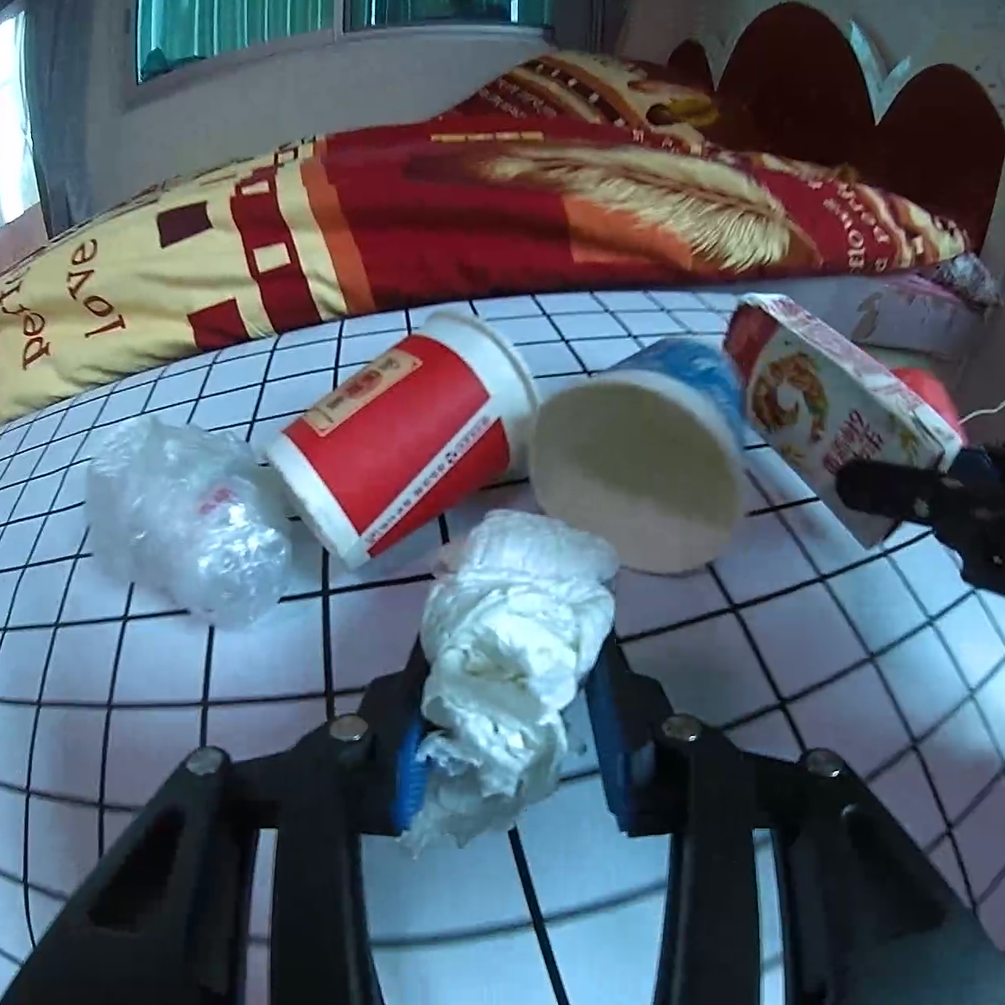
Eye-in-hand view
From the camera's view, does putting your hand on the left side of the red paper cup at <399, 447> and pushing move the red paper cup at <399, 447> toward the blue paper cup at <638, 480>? yes
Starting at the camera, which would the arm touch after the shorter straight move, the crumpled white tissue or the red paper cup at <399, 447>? the crumpled white tissue
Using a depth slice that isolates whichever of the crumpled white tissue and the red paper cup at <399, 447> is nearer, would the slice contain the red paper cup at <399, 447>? no
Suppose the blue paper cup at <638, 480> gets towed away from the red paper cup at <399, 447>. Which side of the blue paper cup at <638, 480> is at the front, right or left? right
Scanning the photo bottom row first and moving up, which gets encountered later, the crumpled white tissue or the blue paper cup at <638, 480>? the blue paper cup
